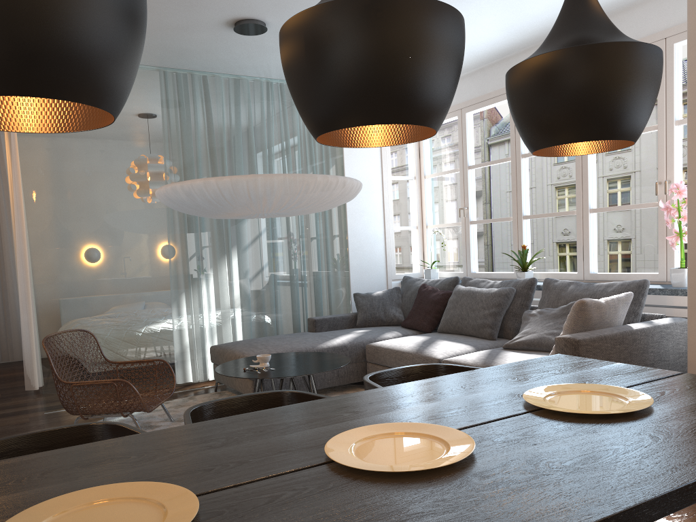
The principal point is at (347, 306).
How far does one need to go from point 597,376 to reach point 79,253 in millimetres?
4139

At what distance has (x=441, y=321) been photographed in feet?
16.4

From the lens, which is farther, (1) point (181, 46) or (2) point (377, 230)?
(2) point (377, 230)

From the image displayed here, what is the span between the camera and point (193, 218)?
17.3 feet

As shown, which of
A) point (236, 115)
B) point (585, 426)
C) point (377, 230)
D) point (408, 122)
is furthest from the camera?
point (377, 230)

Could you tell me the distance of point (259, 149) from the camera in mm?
5555

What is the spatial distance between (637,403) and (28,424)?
4279mm

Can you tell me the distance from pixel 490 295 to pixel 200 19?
2877 millimetres

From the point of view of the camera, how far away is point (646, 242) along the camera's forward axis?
5728 cm

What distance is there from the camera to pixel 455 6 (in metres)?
4.13

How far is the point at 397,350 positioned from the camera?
4.50m

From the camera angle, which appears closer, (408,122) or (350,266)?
(408,122)

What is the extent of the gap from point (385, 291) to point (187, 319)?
187 cm

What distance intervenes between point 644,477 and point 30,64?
1298 mm

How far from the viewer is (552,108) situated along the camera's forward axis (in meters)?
1.57

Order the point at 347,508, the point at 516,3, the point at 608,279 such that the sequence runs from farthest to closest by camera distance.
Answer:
the point at 608,279
the point at 516,3
the point at 347,508

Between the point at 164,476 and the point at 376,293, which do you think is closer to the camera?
the point at 164,476

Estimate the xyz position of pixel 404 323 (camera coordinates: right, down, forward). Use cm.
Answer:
(51, 15, 542)

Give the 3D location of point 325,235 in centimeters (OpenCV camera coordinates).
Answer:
(-23, -70, 594)

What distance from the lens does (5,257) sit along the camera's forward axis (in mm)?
7134

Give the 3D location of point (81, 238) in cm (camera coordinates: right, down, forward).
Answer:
(-214, -54, 484)

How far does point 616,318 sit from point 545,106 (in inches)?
85.9

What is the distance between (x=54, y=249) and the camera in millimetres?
4738
